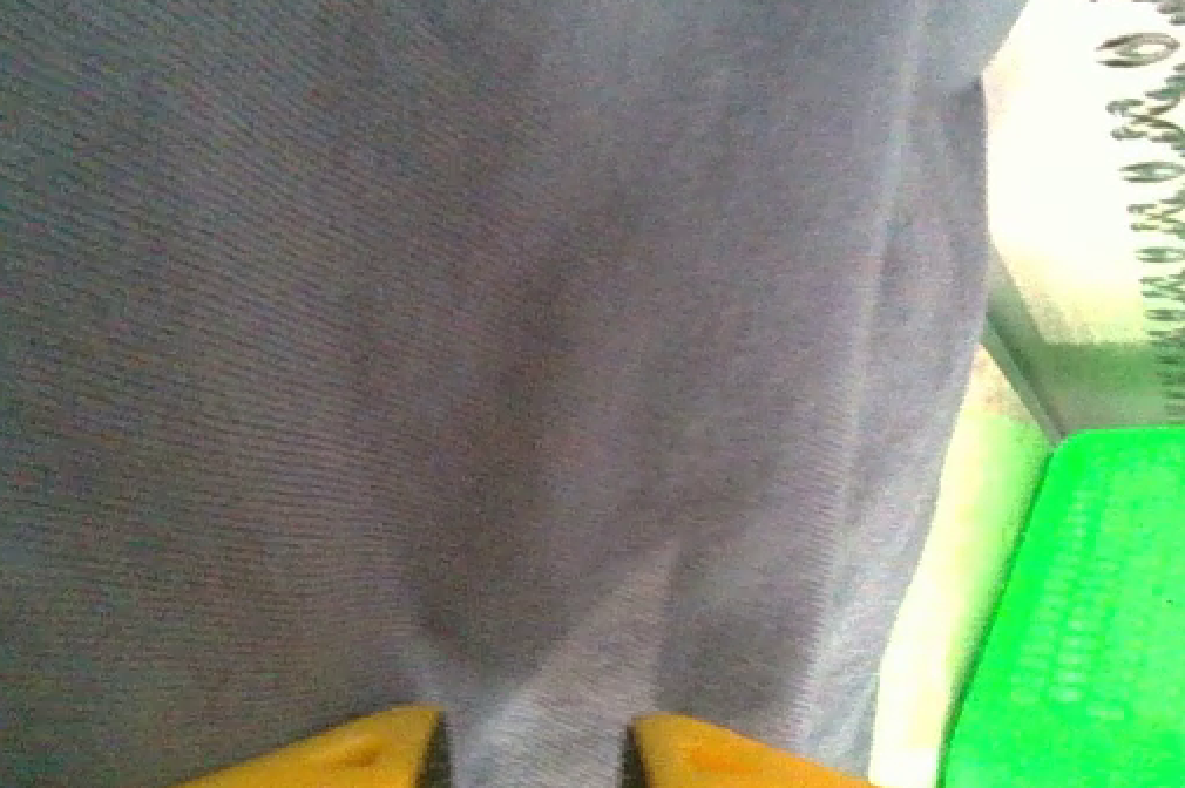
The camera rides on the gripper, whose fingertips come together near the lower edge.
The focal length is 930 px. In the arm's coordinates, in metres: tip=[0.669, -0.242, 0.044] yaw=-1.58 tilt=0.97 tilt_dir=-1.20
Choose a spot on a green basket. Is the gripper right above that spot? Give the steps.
Green basket: at (1122, 728)
Where the gripper would land: (454, 724)
Gap right in the image ~ 0.247 m
Gap up in the image ~ -0.085 m
Image right, in the arm's axes = (cos(yaw), sin(yaw)) = (cos(-1.58), sin(-1.58)) = (-0.009, -1.000)
Image up, in the arm's axes = (-sin(yaw), cos(yaw)) = (1.000, -0.009)
Move = gap right * image right + gap up * image up = 0.247 * (-0.009, -1.000) + (-0.085) * (1.000, -0.009) = (-0.087, -0.246) m
Target = tip + move = (0.669, -0.242) + (-0.087, -0.246) = (0.582, -0.488) m
Distance to move = sqrt((-0.087)**2 + (-0.246)**2) = 0.261 m
Lined up (within 0.02 m)? 0.261 >= 0.02, so no
